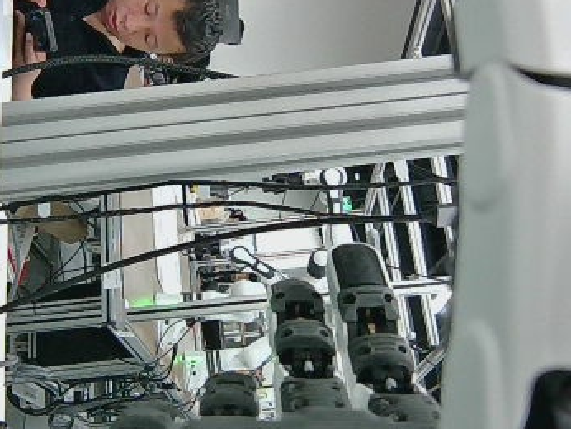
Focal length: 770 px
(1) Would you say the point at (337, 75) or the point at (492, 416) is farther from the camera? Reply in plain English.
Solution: The point at (337, 75) is the more distant one.
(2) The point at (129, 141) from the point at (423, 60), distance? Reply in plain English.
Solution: Straight line: 197 millimetres.
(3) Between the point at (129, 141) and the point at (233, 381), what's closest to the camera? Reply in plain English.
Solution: the point at (233, 381)
